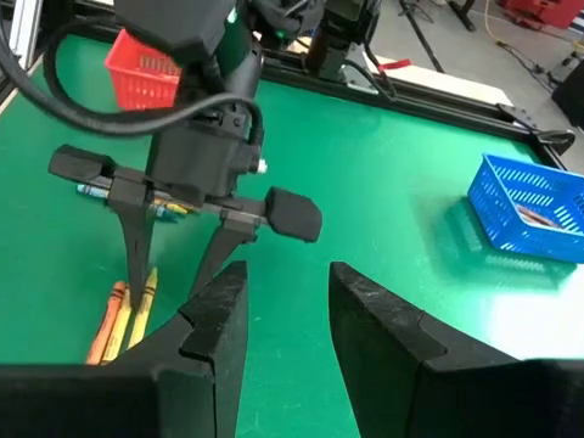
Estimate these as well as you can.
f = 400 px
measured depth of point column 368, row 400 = 0.08 m
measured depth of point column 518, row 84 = 3.39 m
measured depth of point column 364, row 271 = 0.38 m
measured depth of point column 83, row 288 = 0.28 m
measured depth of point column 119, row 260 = 0.30 m
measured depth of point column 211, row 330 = 0.07 m
